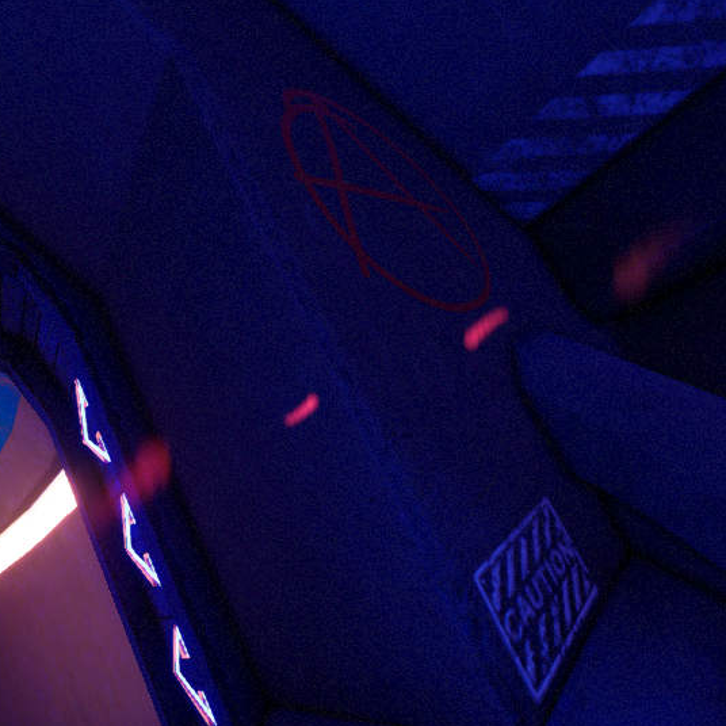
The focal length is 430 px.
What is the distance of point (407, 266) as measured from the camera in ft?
9.23

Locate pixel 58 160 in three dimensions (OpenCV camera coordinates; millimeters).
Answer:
(-2240, -1491, 3348)

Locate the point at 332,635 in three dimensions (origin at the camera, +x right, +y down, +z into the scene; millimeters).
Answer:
(-180, 1645, 2570)

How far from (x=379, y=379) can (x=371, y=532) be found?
76 cm

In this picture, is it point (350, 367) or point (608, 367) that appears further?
point (608, 367)

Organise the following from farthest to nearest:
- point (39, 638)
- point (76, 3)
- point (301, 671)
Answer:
1. point (39, 638)
2. point (301, 671)
3. point (76, 3)

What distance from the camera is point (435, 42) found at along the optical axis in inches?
134

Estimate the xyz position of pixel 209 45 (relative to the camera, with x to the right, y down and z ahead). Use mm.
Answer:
(-891, -1848, 2625)

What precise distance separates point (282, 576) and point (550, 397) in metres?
2.14

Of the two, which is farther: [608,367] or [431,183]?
[431,183]

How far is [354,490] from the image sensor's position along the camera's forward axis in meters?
2.15

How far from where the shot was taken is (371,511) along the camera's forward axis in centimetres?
209

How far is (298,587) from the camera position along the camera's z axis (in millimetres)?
2729

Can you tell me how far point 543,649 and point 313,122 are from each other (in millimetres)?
3317

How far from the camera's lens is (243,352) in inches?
103

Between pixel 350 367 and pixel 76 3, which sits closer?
pixel 350 367

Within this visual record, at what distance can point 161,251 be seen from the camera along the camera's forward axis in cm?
306

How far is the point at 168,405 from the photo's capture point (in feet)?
11.7

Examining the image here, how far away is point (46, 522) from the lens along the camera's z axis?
1051 centimetres

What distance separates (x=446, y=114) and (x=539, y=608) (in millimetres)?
3763

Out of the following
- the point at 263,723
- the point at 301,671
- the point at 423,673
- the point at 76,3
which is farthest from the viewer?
the point at 263,723

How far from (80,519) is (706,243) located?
10.2 metres

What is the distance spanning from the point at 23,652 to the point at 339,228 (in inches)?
578
